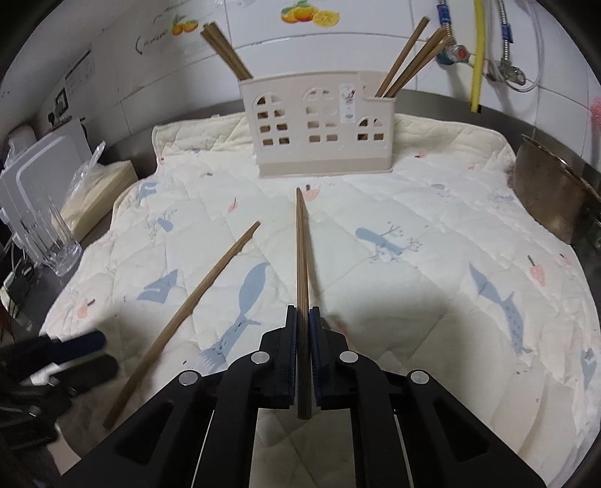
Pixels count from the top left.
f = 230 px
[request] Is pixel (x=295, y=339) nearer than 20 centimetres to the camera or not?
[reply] Yes
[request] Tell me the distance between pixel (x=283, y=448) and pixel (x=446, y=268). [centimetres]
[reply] 17.5 centimetres
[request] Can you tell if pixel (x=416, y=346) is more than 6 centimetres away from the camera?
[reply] Yes
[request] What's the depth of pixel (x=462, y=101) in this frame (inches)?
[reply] 10.8 inches
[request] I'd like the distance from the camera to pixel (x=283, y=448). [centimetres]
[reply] 9.3 centimetres
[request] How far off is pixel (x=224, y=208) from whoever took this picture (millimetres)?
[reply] 270 millimetres
